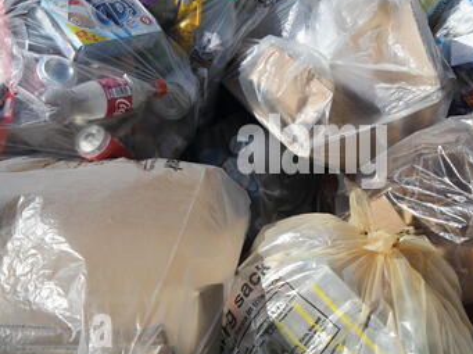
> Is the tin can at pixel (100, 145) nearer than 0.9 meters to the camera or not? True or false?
False.
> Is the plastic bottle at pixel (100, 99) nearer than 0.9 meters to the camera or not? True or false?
False.
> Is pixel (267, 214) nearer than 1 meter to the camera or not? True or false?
False.
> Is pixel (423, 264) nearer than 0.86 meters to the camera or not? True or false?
False.
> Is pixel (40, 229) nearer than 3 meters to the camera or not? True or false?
True.
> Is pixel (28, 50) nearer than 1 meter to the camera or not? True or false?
False.
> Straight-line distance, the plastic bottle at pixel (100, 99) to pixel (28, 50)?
Roughly 0.17 meters.
